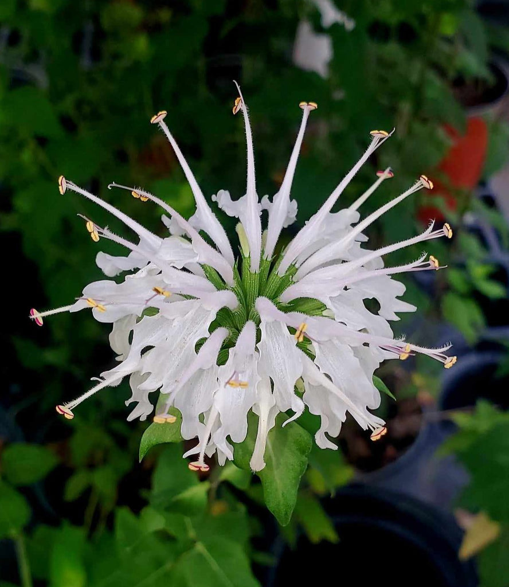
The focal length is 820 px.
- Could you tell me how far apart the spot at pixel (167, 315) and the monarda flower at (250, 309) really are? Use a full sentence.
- Measured point to point, the spot at pixel (167, 315) and the monarda flower at (250, 309) are 1.7 centimeters apart.
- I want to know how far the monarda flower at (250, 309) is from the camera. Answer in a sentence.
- The distance between the camera and the monarda flower at (250, 309) comes out to 13.8 centimeters.
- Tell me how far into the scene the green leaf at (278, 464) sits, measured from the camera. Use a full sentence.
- The green leaf at (278, 464) is at a depth of 12.5 centimeters.
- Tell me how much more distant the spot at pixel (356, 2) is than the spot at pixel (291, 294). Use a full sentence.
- From the camera, the spot at pixel (356, 2) is more distant than the spot at pixel (291, 294) by 5.4 centimeters.
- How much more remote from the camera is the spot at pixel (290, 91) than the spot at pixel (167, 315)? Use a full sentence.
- The range offset of the spot at pixel (290, 91) beyond the spot at pixel (167, 315) is 6.8 centimeters.
